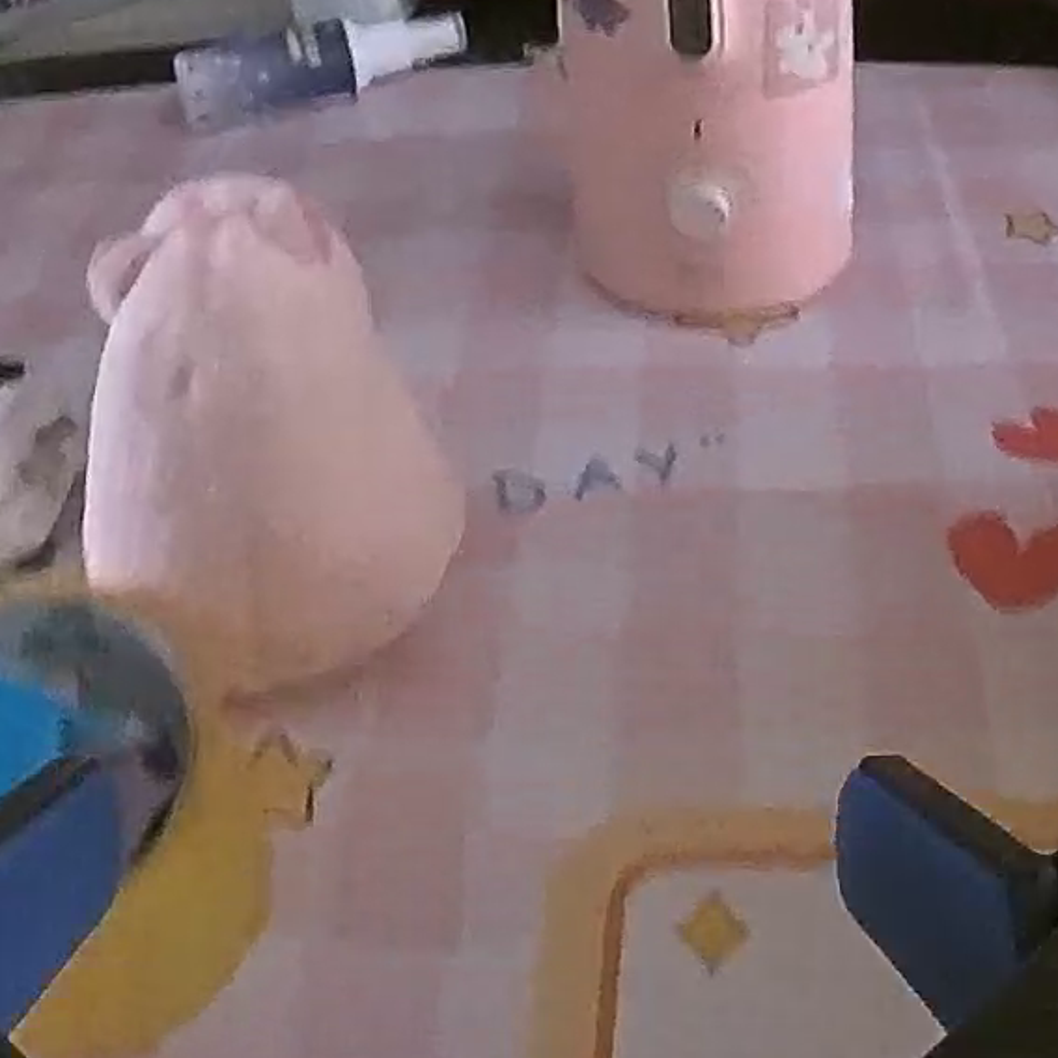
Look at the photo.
**Seen from behind a backlit sign showing this photo, does the tape roll appear to the left or right of the plush? Answer in JSON.**
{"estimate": "right"}

**Which half of the photo would you search to find the tape roll, right or left? Answer in JSON.**
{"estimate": "left"}

